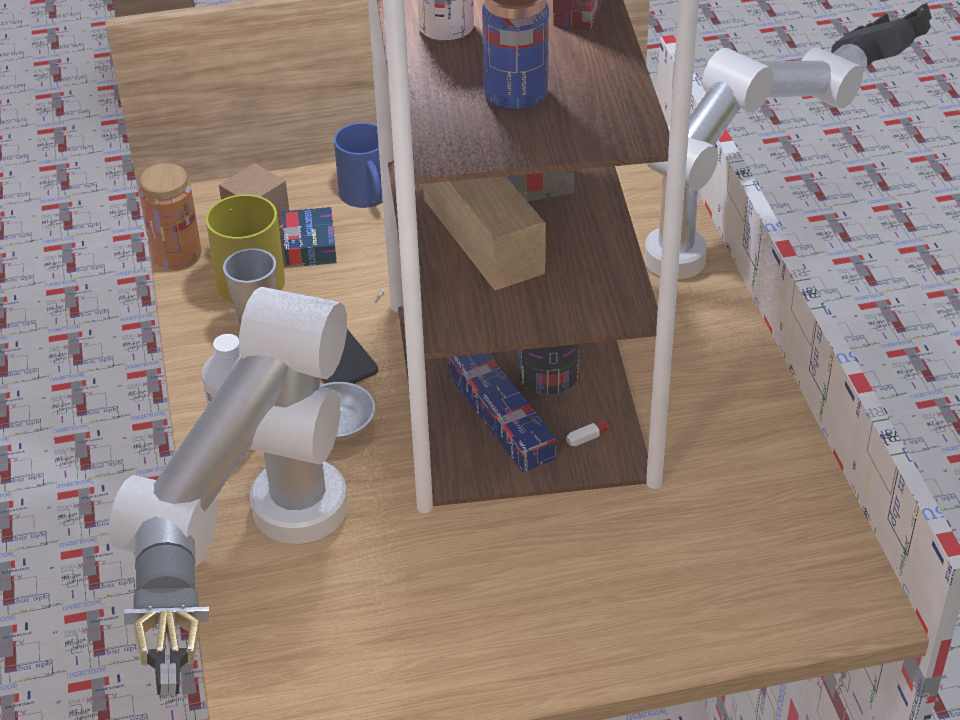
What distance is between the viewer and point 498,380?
2.097 meters

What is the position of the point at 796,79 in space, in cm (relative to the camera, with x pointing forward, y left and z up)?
(225.6, -41.4, 36.7)

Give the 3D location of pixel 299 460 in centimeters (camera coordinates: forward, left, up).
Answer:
(190.9, 20.0, -11.1)

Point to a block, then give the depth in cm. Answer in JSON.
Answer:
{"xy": [492, 227], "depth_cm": 188.0}

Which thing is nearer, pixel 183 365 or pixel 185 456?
pixel 185 456

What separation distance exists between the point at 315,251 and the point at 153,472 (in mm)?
1125

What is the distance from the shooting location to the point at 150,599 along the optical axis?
70.75 inches

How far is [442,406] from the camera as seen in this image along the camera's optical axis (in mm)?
2118

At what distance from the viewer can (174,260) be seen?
2315mm

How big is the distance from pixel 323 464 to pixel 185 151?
771 millimetres

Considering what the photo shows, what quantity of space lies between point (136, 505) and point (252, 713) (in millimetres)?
264

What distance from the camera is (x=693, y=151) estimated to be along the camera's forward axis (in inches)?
85.34

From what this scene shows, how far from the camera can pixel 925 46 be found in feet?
14.194

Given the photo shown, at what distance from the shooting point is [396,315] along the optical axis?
2255 millimetres

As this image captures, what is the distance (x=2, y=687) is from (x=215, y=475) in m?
1.263

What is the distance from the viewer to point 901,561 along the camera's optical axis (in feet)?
6.223

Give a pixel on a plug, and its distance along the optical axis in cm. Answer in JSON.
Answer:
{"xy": [587, 433], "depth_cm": 206.0}

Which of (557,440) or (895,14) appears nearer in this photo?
(557,440)

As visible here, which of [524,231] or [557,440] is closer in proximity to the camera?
[524,231]
